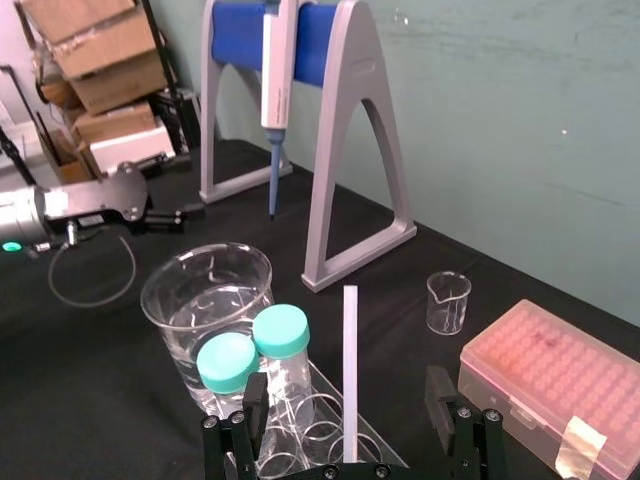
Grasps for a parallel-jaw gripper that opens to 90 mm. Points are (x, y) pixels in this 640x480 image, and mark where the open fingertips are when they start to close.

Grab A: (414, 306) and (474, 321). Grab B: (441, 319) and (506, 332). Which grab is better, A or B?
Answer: A

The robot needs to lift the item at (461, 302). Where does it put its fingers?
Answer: [[414, 303], [478, 314]]

